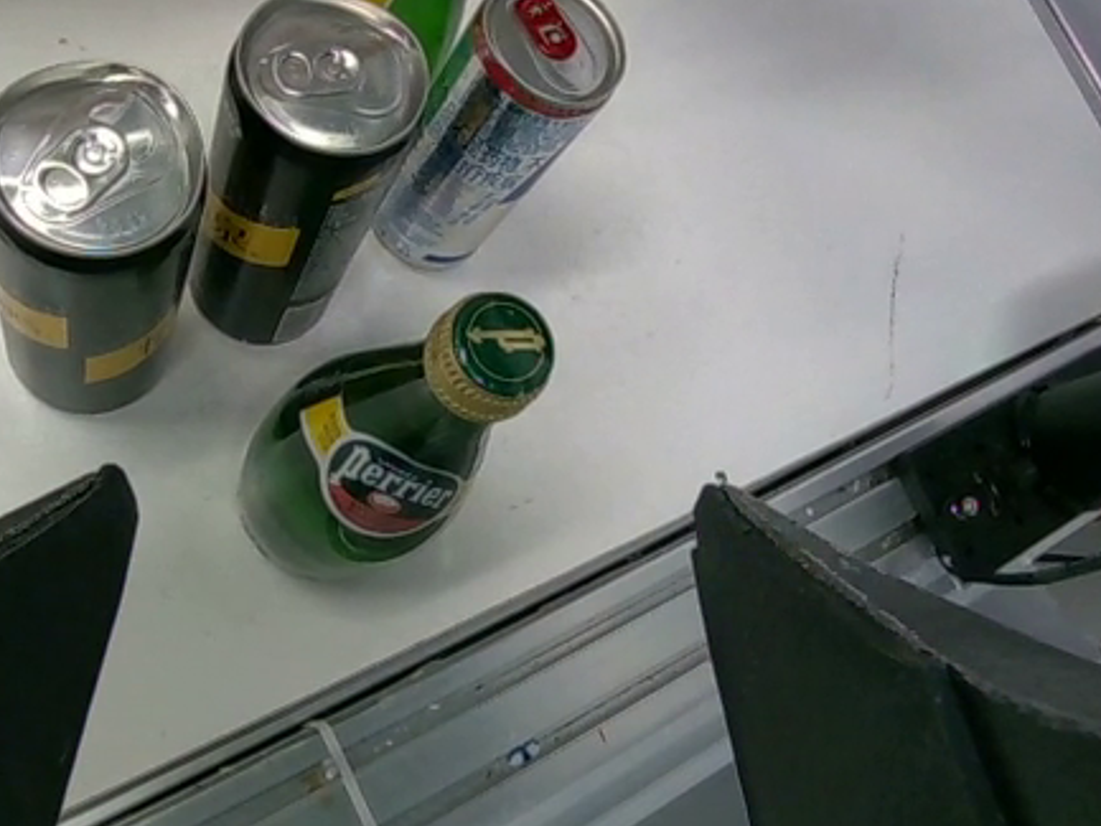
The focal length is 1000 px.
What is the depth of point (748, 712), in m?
0.123
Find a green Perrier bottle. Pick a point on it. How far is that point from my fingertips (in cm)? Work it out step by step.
Where the fingertips would meet: pixel (409, 503), depth ≈ 14.9 cm
Green Perrier bottle: pixel (403, 443), depth ≈ 25.9 cm
Forward = object depth − fingertip depth = 25.9 − 14.9 = 11.0 cm
Right of the fingertips ≈ -0.6 cm
Down from the fingertips ≈ -0.3 cm
Straight-line distance = √(forward² + right² + down²) = √(11.0² + (-0.6)² + (-0.3)²) = 11.0 cm
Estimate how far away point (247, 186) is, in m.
0.295
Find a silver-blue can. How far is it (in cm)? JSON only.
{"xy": [504, 113], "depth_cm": 32.8}
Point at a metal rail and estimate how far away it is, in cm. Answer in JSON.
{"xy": [479, 761], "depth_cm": 37.9}
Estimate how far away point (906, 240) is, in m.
0.545
